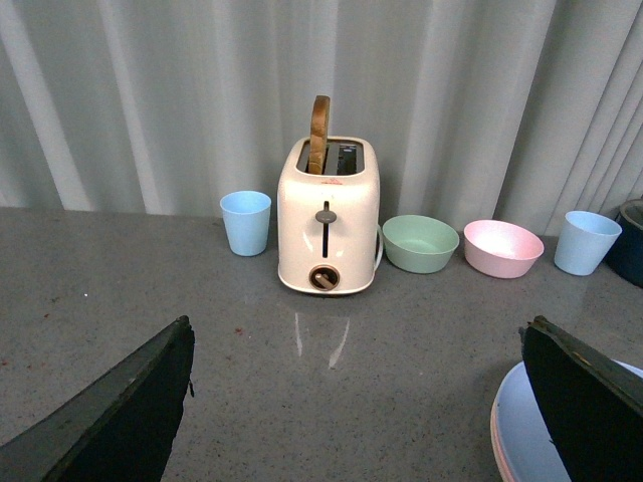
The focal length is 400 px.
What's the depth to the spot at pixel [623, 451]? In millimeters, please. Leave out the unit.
71
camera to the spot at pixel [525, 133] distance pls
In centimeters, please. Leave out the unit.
64.9
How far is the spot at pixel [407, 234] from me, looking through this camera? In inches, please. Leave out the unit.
27.0
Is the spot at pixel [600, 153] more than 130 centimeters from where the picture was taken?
No
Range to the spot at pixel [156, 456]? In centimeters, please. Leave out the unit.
8.2
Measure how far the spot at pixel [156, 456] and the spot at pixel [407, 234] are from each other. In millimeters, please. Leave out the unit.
633
